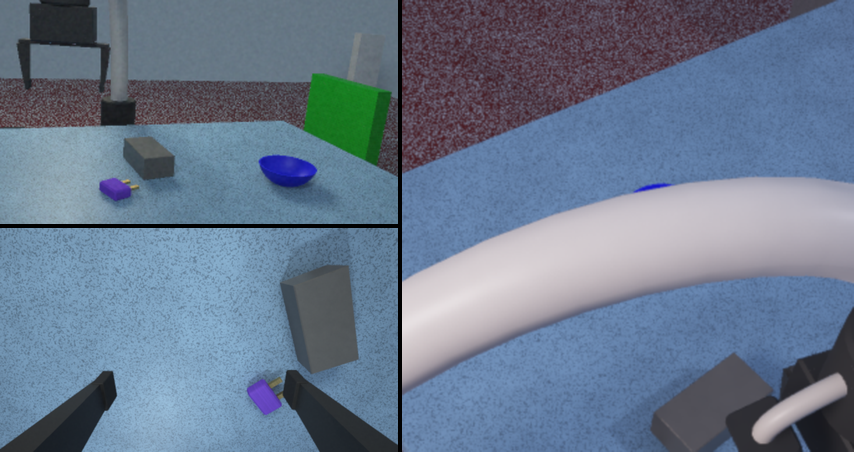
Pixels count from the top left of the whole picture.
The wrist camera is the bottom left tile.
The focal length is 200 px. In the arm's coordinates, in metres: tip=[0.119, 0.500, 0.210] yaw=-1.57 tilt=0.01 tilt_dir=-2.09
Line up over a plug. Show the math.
Plug: at (265, 395)
Spot straight below the gripper: (198, 324)
Error right in the image ≈ 0.086 m
Error up in the image ≈ -0.090 m
Image right, in the arm's axes = (cos(yaw), sin(yaw)) = (cos(-1.57), sin(-1.57)) = (0.001, -1.000)
Image up, in the arm's axes = (-sin(yaw), cos(yaw)) = (1.000, 0.001)
Move = error right × image right + error up × image up = 0.086 × (0.001, -1.000) + (-0.090) × (1.000, 0.001) = (-0.090, -0.086) m
Target = tip + move = (0.119, 0.500) + (-0.090, -0.086) = (0.029, 0.414) m
Distance to move = √((-0.090)² + (-0.086)²) = 0.124 m
Lined up already (within 0.02 m)? 0.124 ≥ 0.02, so no
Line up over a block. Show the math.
Block: at (321, 318)
Spot straight below the gripper: (198, 324)
Error right in the image ≈ 0.124 m
Error up in the image ≈ 0.017 m
Image right, in the arm's axes = (cos(yaw), sin(yaw)) = (cos(-1.57), sin(-1.57)) = (0.001, -1.000)
Image up, in the arm's axes = (-sin(yaw), cos(yaw)) = (1.000, 0.001)
Move = error right × image right + error up × image up = 0.124 × (0.001, -1.000) + 0.017 × (1.000, 0.001) = (0.017, -0.124) m
Target = tip + move = (0.119, 0.500) + (0.017, -0.124) = (0.136, 0.376) m
Distance to move = √(0.017² + (-0.124)²) = 0.125 m
Lined up already (within 0.02 m)? 0.125 ≥ 0.02, so no
